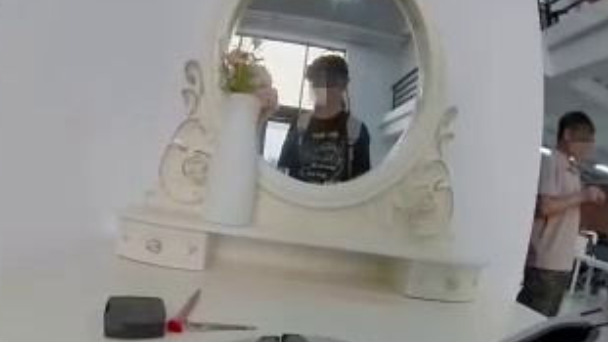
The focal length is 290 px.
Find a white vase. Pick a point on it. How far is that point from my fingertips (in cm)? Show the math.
Where the fingertips would meet: pixel (301, 337), depth ≈ 11.0 cm
White vase: pixel (233, 171), depth ≈ 52.4 cm
Forward = object depth - fingertip depth = 52.4 - 11.0 = 41.4 cm
Right of the fingertips ≈ -9.4 cm
Down from the fingertips ≈ -10.8 cm
Distance = sqrt(forward^2 + right^2 + down^2) = sqrt(41.4^2 + (-9.4)^2 + (-10.8)^2) = 43.8 cm
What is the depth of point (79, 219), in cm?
62.8
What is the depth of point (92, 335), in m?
0.263
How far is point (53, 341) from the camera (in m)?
0.234
